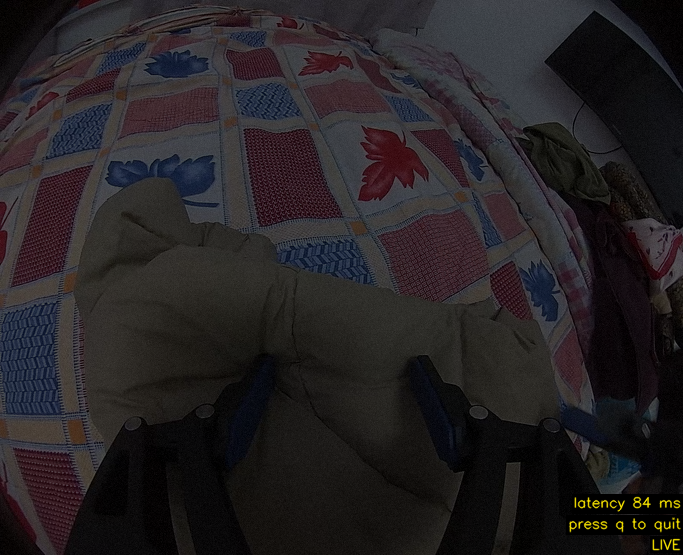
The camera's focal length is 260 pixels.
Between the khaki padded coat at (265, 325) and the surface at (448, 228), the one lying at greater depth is the surface at (448, 228).
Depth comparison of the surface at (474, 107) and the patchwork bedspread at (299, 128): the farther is the surface at (474, 107).
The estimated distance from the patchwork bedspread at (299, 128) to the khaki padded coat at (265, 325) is 12 in.
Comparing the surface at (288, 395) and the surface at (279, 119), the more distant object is the surface at (279, 119).
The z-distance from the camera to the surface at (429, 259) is 11 in.
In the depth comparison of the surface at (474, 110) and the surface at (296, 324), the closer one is the surface at (296, 324).
